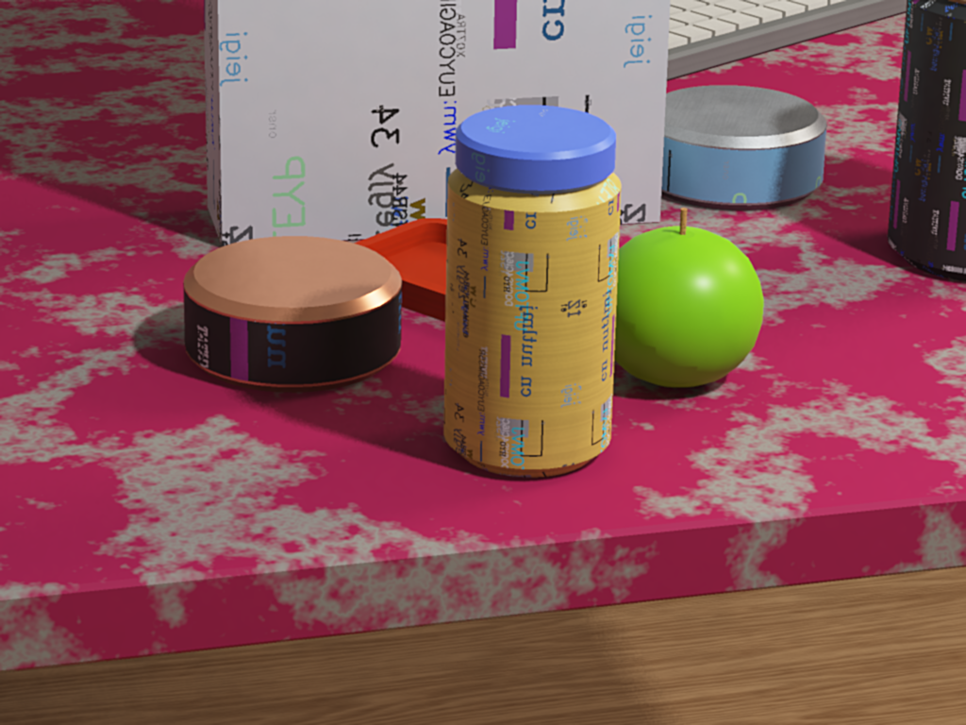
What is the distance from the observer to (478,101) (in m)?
1.20

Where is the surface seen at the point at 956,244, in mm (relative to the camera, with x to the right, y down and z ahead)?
(200, -50, 1172)

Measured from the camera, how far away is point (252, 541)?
946mm

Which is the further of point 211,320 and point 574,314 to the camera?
point 211,320

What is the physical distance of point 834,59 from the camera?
147.9cm

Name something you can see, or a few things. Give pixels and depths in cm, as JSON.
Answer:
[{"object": "jar", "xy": [531, 290], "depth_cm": 96.2}]

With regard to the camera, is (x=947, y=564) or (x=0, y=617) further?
(x=947, y=564)

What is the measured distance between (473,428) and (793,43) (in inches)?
22.51

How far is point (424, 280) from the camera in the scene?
3.734 feet

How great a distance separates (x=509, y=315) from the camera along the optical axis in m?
0.97

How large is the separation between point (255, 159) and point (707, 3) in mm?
408

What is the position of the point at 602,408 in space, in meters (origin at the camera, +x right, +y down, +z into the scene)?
(0.043, 0.016, 0.996)

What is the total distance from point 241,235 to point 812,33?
436 mm

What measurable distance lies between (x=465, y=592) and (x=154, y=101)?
51.0 centimetres

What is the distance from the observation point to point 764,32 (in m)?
1.48

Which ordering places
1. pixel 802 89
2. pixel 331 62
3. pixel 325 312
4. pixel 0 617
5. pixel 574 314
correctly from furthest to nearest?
pixel 802 89 > pixel 331 62 > pixel 325 312 > pixel 574 314 > pixel 0 617

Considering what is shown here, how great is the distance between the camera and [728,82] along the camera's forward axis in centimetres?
143.7

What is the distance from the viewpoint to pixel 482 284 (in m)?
0.97
